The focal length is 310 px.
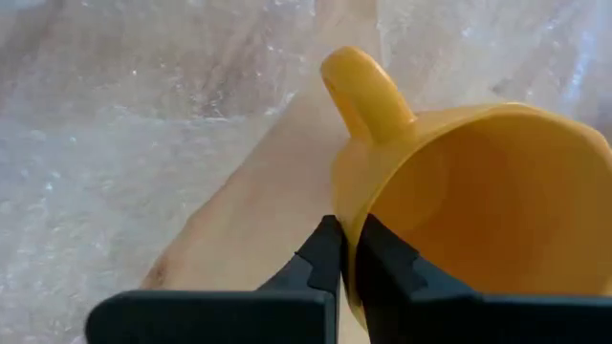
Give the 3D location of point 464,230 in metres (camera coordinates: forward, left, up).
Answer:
(0.137, -0.069, -0.025)

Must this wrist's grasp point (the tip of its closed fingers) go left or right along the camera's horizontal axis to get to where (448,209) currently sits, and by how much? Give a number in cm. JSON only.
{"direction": "right", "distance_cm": 5.5}

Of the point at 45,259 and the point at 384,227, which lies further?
the point at 45,259

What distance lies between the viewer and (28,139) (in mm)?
175

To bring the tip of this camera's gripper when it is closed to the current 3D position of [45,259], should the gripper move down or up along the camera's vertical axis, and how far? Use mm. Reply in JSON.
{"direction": "down", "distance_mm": 31}

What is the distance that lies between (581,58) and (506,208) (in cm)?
22.3

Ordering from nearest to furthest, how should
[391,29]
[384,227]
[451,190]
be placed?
[384,227], [451,190], [391,29]

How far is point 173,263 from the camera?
0.650ft

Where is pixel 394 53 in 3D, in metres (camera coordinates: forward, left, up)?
(0.221, -0.062, 0.087)

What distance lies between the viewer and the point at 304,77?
209mm

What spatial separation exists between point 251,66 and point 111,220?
0.13m

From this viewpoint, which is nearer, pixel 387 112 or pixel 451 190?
pixel 387 112

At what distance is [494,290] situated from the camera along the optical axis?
11.8 cm

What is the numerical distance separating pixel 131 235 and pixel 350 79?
0.548 ft

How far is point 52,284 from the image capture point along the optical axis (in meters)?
0.18

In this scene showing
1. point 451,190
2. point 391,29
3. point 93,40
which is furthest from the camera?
point 391,29

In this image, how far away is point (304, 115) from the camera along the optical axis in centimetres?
21.1

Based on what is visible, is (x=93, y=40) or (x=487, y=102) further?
(x=487, y=102)

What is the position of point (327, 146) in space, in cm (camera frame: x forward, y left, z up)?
(21.7, -1.3, 2.0)

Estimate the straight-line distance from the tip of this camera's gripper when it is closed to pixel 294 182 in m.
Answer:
0.11

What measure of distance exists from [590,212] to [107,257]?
240 mm

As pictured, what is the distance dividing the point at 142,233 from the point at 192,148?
0.06m

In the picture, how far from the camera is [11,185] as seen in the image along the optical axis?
0.17m

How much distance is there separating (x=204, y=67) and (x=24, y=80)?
9.8cm

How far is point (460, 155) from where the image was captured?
136 millimetres

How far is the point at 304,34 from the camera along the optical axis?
0.21 m

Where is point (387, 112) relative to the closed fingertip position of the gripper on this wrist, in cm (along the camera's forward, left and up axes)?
(-1.1, -1.5, 3.9)
